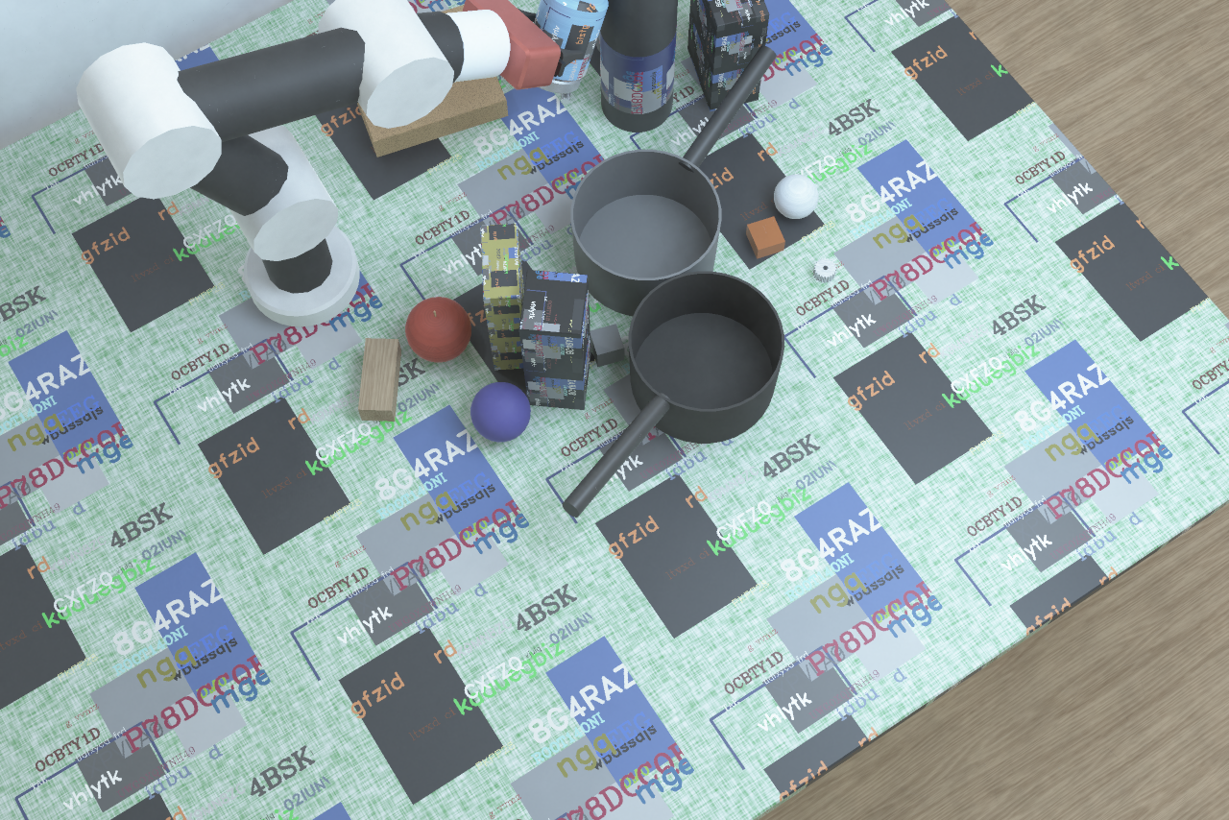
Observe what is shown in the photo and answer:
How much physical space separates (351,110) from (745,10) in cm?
50.1

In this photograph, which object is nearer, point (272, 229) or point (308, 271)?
point (272, 229)

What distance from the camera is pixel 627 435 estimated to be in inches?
71.12

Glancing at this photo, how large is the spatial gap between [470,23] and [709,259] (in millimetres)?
382

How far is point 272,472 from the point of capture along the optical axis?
1.905 m

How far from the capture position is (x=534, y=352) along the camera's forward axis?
1.808 metres

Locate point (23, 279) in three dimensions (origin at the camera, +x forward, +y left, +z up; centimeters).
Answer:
(200.3, 69.0, 15.2)

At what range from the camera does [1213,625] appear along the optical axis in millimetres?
2679

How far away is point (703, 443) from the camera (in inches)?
75.45

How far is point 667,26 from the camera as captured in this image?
1911mm

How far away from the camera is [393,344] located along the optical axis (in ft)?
6.347

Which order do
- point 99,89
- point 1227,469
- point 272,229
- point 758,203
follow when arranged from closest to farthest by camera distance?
point 99,89 < point 272,229 < point 1227,469 < point 758,203

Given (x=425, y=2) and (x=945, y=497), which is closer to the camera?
(x=945, y=497)

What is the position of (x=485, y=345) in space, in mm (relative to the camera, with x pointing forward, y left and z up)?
(1967, 148, 74)

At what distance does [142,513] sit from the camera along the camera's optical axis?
1886 mm

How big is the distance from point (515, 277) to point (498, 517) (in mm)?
270

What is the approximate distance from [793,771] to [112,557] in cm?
76.7
